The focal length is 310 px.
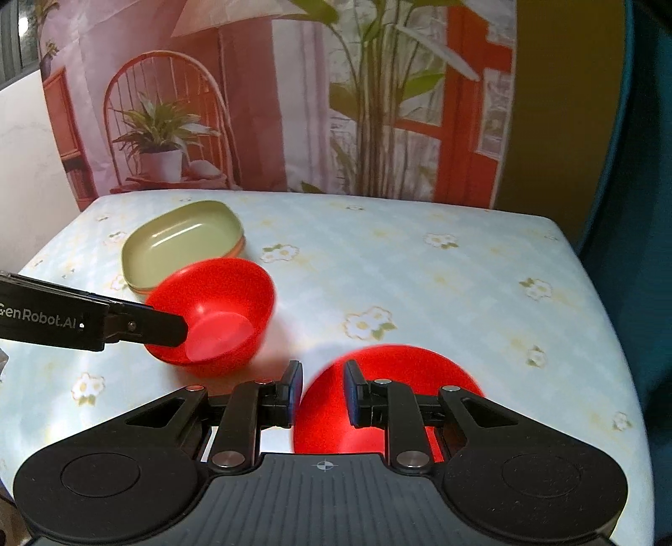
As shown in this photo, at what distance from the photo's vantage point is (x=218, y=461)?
0.179 feet

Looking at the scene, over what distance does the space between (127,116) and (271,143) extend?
1.341ft

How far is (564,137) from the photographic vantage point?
0.375 meters

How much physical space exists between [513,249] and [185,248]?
1.411 ft

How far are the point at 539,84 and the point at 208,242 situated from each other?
558 mm

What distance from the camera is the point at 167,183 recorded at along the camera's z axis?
69.2 centimetres

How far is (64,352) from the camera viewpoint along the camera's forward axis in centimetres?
27.1

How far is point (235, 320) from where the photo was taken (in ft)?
0.940

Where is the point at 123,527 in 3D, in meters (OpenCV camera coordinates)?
(-0.032, 0.038, 0.032)

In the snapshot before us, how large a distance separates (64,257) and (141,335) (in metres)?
0.474

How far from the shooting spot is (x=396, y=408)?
78mm

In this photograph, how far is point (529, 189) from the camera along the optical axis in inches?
17.63

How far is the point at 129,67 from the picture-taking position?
1.572 ft

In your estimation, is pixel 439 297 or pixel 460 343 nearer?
pixel 460 343

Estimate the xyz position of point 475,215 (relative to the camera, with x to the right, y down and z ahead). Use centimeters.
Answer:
(24.1, -12.2, 43.9)

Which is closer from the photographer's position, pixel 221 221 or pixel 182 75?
pixel 221 221

